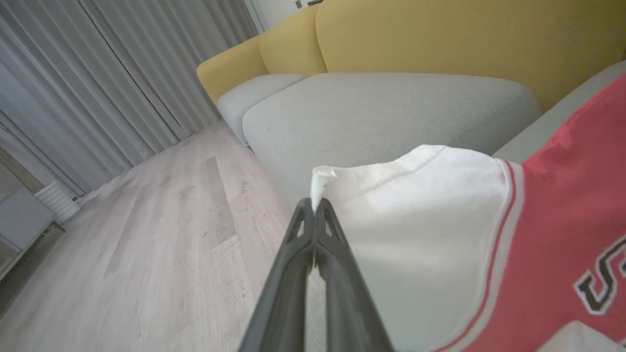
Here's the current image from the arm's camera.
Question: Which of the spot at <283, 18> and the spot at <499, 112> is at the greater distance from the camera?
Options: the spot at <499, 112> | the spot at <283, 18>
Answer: the spot at <283, 18>

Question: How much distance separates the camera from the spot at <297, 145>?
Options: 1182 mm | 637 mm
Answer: 637 mm

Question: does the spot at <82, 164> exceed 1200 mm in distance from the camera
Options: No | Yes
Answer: Yes

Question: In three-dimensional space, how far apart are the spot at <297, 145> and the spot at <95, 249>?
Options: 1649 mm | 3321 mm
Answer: 1649 mm

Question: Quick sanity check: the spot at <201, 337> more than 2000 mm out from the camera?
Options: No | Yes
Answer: No

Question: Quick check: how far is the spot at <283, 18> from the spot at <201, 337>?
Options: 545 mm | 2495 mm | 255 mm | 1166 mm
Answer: 2495 mm

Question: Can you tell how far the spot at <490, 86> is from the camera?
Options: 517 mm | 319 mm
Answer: 517 mm

